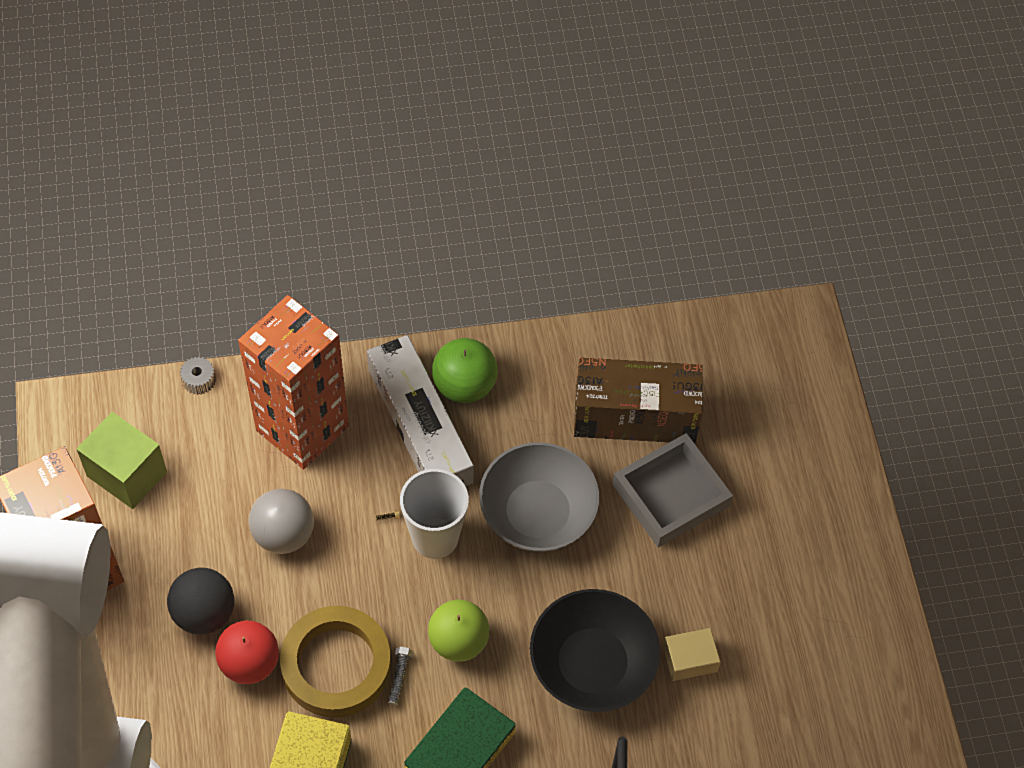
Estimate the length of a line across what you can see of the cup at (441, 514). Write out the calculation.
Physical size ≈ 6.2 cm
Edge pixels: (403, 514), (464, 514)
Size in the image = 464 − 403 = 61 px
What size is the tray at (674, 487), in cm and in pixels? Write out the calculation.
Physical size ≈ 9.8 cm
Edge pixels: (633, 512), (711, 467)
Size in the image = √((711 − 633)² + (512 − 467)²) = 90 px
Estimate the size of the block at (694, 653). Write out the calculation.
Physical size ≈ 5.1 cm
Edge pixels: (666, 659), (716, 649)
Size in the image = √((716 − 666)² + (659 − 649)²) = 51 px
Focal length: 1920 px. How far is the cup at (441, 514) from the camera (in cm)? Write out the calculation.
Distance from the camera = focal length × physical size ÷ size in the image = 1920 × 6.2 ÷ 61 = 195.1 cm
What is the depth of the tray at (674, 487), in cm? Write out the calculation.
Distance from the camera = focal length × physical size ÷ size in the image = 1920 × 9.8 ÷ 90 = 209.1 cm
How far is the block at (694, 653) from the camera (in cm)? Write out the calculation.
Distance from the camera = focal length × physical size ÷ size in the image = 1920 × 5.1 ÷ 51 = 192.0 cm
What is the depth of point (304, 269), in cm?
285.8
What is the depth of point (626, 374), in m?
2.012
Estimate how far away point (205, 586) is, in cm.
188.9
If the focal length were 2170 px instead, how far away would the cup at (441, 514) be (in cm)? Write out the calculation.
Distance from the camera = focal length × physical size ÷ size in the image = 2170 × 6.2 ÷ 61 = 220.6 cm
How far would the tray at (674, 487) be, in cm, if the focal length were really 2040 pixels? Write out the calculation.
Distance from the camera = focal length × physical size ÷ size in the image = 2040 × 9.8 ÷ 90 = 222.1 cm
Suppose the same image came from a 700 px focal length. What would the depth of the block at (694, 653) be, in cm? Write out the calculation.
Distance from the camera = focal length × physical size ÷ size in the image = 700 × 5.1 ÷ 51 = 70.0 cm
